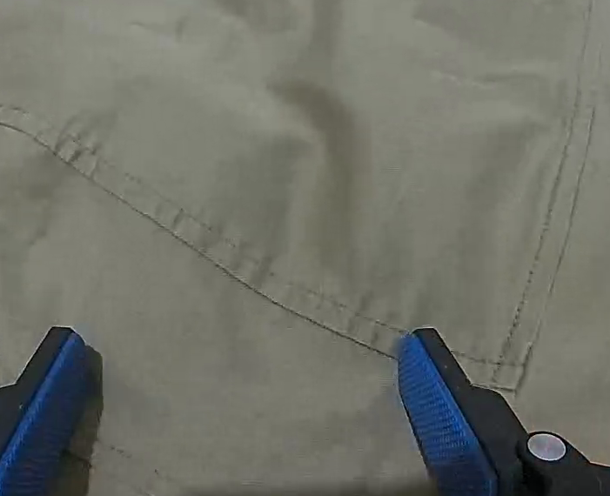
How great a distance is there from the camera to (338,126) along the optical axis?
0.145 metres

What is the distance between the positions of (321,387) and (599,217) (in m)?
0.088

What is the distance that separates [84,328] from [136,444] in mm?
30

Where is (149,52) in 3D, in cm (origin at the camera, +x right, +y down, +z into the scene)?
(-4.9, -6.2, 15.7)

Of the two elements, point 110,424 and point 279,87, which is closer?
point 110,424

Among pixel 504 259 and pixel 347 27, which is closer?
pixel 504 259

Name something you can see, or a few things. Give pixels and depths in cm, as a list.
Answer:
- pants (300,153): 13.8 cm

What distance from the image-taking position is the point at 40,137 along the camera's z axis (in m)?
0.139

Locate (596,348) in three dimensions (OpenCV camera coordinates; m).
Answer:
(0.071, 0.025, 0.115)

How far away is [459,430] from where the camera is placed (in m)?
0.084

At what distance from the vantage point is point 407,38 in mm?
166

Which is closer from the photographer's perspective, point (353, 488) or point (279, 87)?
point (353, 488)

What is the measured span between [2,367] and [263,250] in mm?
68

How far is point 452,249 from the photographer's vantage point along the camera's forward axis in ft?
0.421

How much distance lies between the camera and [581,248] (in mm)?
127

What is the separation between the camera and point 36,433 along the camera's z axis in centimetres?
7.8

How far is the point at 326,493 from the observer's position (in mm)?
99

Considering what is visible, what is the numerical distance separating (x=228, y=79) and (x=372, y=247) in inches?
2.60
